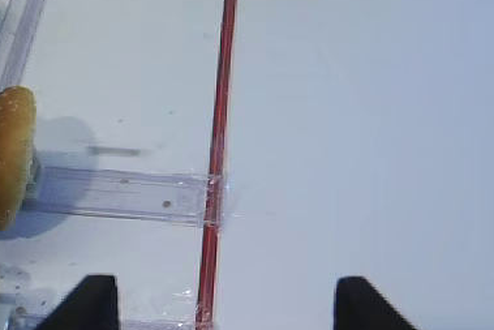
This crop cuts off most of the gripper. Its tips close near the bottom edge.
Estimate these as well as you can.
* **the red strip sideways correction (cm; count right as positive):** -1
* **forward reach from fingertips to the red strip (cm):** 28
